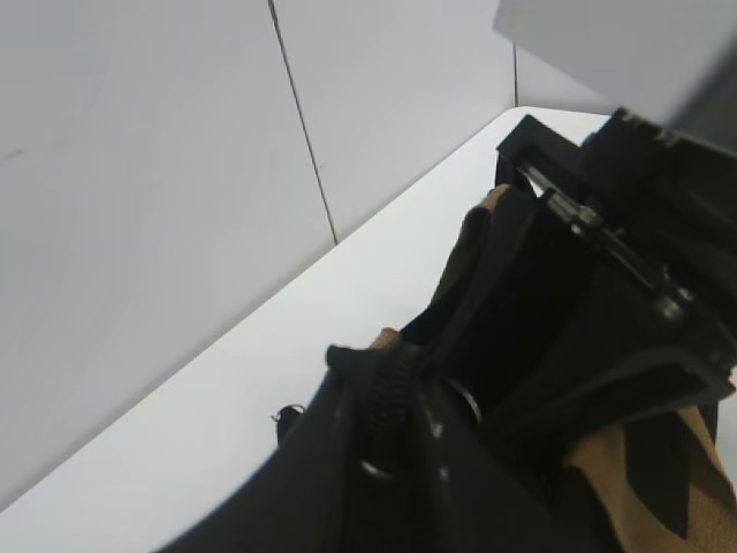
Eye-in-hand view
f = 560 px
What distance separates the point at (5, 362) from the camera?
~39.4 centimeters
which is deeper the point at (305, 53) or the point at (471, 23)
the point at (471, 23)
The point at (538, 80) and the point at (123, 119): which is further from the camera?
the point at (538, 80)
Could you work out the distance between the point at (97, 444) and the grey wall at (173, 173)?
~22.2 centimeters
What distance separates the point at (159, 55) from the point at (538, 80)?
~53.3 centimeters
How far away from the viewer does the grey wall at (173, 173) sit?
~45.1 centimeters
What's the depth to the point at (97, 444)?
~45.1 centimeters
